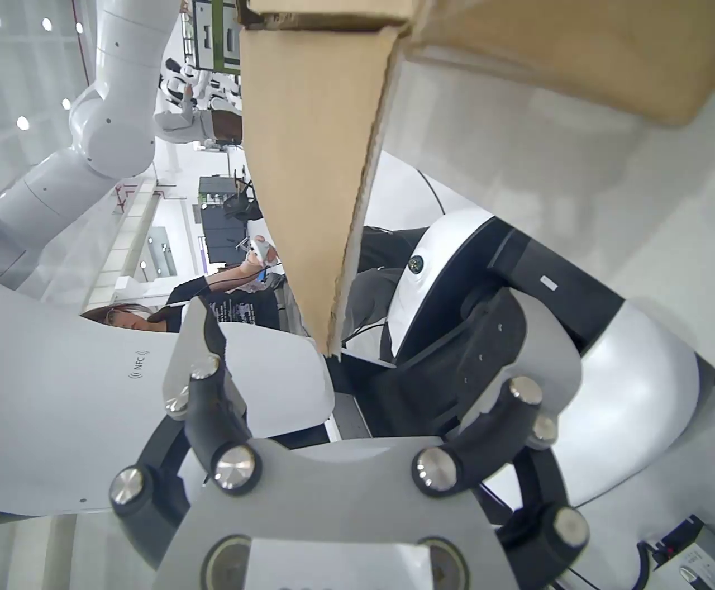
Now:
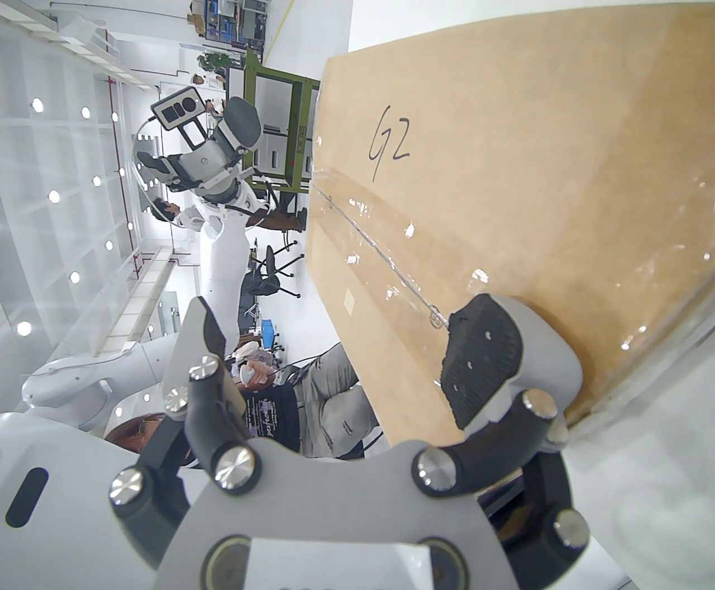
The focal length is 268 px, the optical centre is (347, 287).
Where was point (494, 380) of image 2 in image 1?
on the gripper
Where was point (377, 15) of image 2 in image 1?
out of view
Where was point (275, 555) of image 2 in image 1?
on the gripper
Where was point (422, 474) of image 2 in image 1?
on the gripper
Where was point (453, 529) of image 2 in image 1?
on the gripper
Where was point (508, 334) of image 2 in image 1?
on the gripper
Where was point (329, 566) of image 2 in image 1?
on the gripper
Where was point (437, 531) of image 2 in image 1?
on the gripper
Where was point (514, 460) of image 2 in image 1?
on the gripper
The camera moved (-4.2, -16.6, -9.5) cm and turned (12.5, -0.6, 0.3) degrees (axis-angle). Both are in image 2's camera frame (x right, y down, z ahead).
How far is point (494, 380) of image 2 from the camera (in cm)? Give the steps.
Same point in image 1: it moves with the camera, so can't triangulate
Depth: about 7.7 cm
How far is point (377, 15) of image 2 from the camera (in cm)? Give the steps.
Same point in image 1: out of view, so can't triangulate
Depth: about 43.1 cm
